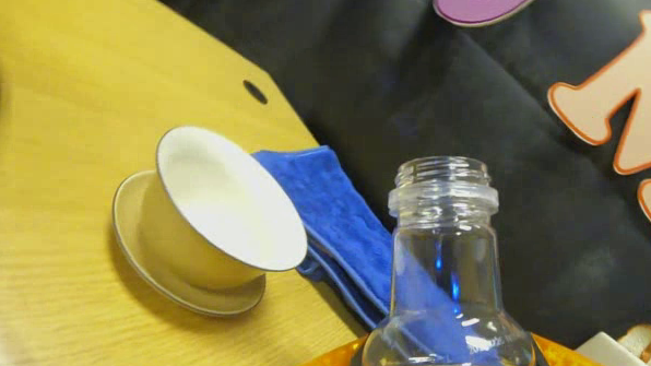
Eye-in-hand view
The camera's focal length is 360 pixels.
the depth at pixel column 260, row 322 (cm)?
21.9 cm or so.

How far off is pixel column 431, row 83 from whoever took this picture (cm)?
51.7 cm, roughly.

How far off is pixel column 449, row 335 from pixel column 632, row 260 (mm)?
approx 460 mm

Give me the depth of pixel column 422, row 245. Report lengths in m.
Approximately 0.107 m.

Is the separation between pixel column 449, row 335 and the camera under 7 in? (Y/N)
Y

